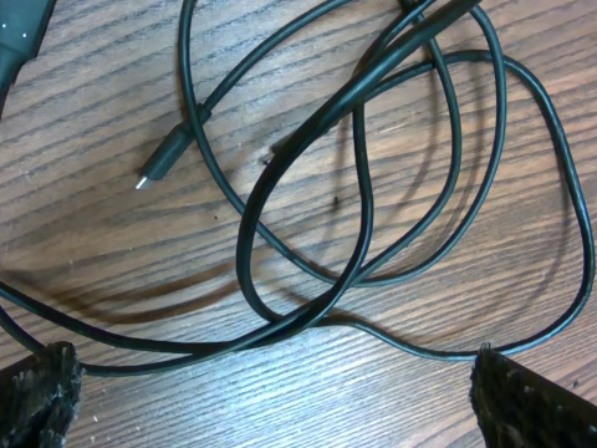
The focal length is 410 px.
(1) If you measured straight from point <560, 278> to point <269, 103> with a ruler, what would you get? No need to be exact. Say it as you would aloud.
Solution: eighteen centimetres
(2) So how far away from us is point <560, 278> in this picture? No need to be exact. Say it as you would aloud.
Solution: twenty-two centimetres
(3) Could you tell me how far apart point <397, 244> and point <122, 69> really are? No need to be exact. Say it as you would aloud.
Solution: fourteen centimetres
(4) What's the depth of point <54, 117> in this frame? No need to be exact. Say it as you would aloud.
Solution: fifteen centimetres
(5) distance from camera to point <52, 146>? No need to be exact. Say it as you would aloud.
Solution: fifteen centimetres
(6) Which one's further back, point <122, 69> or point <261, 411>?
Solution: point <261, 411>
